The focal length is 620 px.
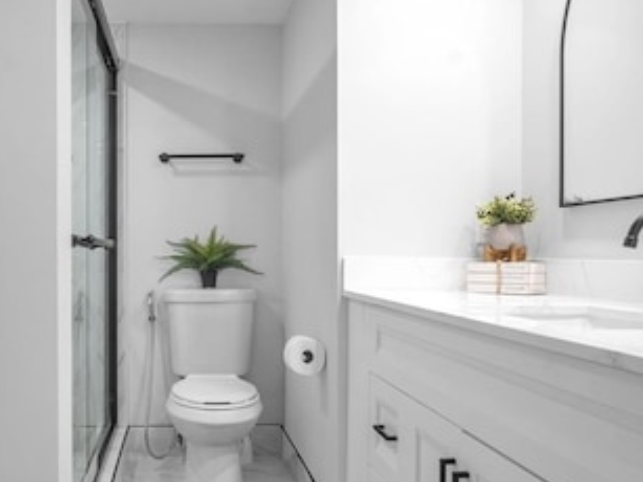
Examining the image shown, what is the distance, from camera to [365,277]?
6.86ft

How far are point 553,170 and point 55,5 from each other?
5.03 ft

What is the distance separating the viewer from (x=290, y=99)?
9.98ft

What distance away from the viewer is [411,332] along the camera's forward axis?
5.05ft

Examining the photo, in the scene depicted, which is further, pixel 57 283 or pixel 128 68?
pixel 128 68

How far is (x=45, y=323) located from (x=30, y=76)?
525 millimetres

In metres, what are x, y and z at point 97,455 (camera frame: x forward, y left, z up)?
(2.39, 0.91, -0.88)

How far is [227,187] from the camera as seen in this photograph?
3184 millimetres

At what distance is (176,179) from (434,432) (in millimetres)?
2115

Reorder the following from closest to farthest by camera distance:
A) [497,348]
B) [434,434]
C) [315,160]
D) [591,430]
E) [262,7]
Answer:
[591,430] → [497,348] → [434,434] → [315,160] → [262,7]

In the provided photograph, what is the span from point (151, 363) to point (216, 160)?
1094 millimetres

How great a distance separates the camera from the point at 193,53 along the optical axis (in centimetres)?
317

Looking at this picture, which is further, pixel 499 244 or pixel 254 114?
pixel 254 114

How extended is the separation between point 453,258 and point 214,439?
1.07 meters

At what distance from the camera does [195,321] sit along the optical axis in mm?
2884

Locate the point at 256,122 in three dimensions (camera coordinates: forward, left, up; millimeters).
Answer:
(3230, 351, 612)

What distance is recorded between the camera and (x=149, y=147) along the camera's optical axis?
10.2ft

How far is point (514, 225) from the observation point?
82.4 inches

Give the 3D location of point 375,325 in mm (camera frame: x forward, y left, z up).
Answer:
(1805, -137, -237)

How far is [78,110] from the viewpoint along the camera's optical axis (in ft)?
6.55

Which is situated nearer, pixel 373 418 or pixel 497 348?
pixel 497 348

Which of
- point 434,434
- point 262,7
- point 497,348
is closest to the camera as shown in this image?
point 497,348

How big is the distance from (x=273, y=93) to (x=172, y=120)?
1.77 ft
